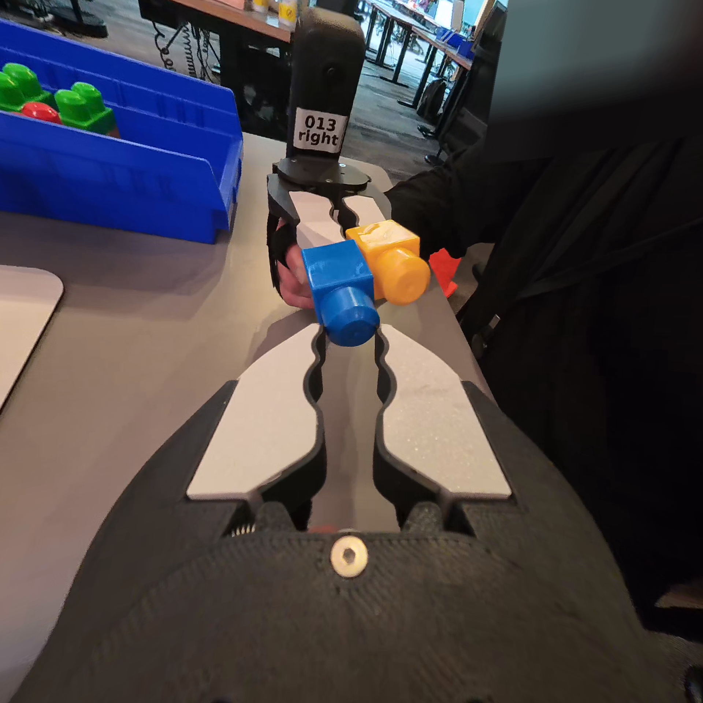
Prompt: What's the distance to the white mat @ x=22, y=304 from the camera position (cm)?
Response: approximately 24.7 centimetres

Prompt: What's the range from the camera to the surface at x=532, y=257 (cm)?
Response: approximately 32.3 centimetres

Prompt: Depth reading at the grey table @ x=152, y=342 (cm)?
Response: approximately 26.4 centimetres

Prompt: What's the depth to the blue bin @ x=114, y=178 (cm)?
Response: approximately 28.2 centimetres

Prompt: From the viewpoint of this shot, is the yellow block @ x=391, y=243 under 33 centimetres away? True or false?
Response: true

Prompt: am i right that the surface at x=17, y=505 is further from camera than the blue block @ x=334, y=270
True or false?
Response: true

